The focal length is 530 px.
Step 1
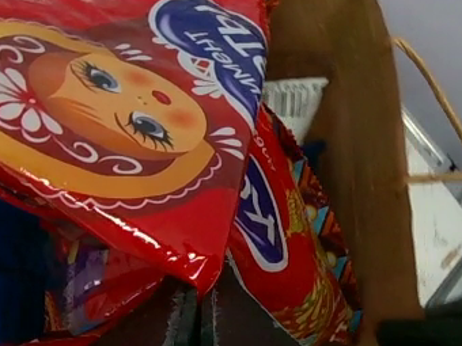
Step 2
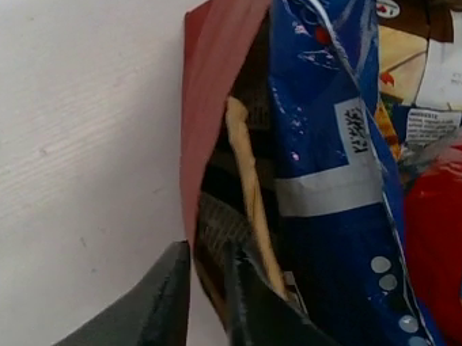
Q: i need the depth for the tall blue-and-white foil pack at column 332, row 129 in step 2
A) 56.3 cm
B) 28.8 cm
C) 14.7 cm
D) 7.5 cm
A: C) 14.7 cm
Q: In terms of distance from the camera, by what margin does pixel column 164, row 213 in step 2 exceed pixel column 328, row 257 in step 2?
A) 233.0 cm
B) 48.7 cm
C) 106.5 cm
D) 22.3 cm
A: D) 22.3 cm
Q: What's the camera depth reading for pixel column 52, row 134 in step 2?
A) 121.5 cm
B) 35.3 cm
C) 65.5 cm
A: B) 35.3 cm
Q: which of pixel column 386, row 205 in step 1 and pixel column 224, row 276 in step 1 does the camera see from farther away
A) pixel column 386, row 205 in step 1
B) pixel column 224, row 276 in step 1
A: A) pixel column 386, row 205 in step 1
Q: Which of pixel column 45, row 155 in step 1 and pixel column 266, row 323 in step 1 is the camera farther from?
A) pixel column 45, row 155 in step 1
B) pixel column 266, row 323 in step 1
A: A) pixel column 45, row 155 in step 1
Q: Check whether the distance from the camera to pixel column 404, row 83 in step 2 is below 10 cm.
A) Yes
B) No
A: B) No
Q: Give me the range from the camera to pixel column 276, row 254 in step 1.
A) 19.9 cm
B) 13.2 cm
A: A) 19.9 cm
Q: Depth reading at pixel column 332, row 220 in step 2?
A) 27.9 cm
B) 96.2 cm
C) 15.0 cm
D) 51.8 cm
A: C) 15.0 cm
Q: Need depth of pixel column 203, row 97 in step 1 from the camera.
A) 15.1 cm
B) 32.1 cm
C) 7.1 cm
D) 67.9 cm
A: A) 15.1 cm
